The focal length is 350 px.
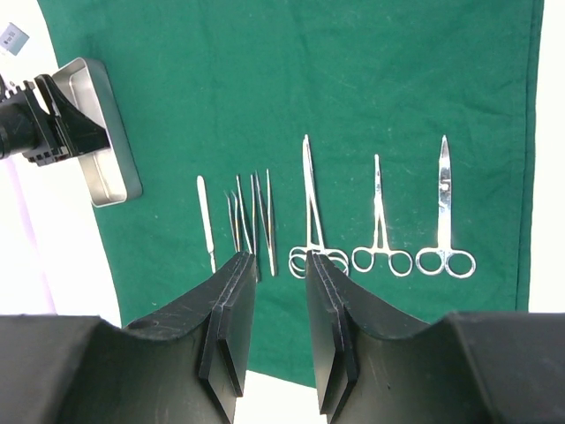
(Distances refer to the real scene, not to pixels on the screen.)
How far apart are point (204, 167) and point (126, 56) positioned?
183mm

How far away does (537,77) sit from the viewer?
0.267 meters

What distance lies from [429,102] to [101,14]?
430 millimetres

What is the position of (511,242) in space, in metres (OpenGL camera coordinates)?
(0.204, -0.028, -0.303)

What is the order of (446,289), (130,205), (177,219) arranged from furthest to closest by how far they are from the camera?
(130,205) → (177,219) → (446,289)

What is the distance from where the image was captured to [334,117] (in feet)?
1.146

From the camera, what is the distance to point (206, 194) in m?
0.455

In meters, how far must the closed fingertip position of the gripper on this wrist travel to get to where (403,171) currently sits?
0.226

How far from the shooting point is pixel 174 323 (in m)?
0.071

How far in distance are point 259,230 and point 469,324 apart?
15.77 inches

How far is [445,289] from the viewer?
34.2 centimetres

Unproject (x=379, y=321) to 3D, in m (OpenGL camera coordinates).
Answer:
(0.021, -0.023, -0.073)

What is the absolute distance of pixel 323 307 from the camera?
88mm

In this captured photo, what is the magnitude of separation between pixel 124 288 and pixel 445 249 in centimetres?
51.6

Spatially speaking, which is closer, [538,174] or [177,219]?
[538,174]

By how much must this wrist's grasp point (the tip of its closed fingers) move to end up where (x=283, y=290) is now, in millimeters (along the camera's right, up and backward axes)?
(7, -81, -287)

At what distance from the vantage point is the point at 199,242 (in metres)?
0.483

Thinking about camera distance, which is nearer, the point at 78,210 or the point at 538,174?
the point at 538,174

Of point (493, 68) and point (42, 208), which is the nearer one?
point (493, 68)

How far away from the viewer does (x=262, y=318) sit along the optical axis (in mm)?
465

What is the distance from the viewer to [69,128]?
42.6 centimetres

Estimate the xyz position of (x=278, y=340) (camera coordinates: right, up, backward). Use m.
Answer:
(-0.003, -0.173, -0.463)

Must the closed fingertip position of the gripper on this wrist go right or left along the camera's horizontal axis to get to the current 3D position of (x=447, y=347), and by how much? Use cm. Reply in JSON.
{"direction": "right", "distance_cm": 1.8}

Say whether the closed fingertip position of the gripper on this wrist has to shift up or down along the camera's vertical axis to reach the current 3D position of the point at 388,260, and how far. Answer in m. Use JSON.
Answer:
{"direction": "down", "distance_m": 0.033}

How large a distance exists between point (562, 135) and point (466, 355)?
32.4cm

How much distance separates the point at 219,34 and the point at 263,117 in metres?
0.104

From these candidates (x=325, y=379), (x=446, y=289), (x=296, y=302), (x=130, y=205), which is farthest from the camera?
(x=130, y=205)
